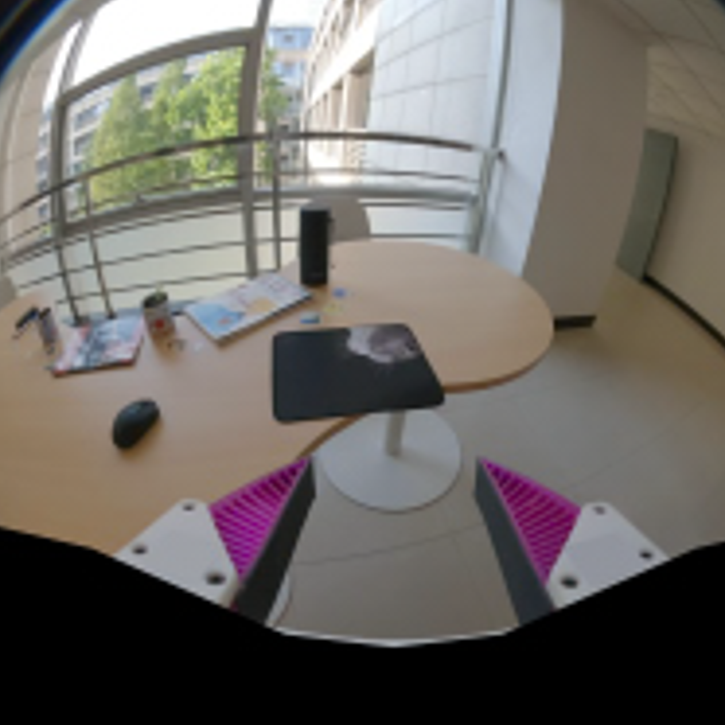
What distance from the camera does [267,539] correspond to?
91mm

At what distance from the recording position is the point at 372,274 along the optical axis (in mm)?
968

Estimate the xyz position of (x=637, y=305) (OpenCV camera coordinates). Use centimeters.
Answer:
(289.4, -55.0, 270.3)

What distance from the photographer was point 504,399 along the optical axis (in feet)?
5.424

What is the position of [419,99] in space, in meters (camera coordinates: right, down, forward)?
(0.391, -2.036, 2.039)

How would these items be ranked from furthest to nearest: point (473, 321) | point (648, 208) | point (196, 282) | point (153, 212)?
point (648, 208) > point (196, 282) > point (153, 212) > point (473, 321)

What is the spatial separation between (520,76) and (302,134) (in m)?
1.420

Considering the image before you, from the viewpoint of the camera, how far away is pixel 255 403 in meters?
0.559

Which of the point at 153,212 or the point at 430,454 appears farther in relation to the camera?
the point at 153,212

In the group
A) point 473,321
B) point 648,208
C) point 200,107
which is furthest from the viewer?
point 648,208

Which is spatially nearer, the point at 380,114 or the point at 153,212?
the point at 153,212

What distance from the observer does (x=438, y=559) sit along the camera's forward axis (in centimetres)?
102.9

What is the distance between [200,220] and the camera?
1746 millimetres

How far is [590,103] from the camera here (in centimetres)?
118.2

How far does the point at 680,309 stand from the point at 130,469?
195.91 inches

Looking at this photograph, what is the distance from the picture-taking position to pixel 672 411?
1.522 m

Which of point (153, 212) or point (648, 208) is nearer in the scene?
point (153, 212)

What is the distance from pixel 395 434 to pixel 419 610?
0.687m

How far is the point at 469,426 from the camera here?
59.70 inches

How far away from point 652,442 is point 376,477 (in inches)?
61.86

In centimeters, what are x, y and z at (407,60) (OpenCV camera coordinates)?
(28.7, -238.5, 187.7)

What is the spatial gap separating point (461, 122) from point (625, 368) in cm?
213.4

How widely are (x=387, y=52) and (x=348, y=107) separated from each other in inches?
29.59
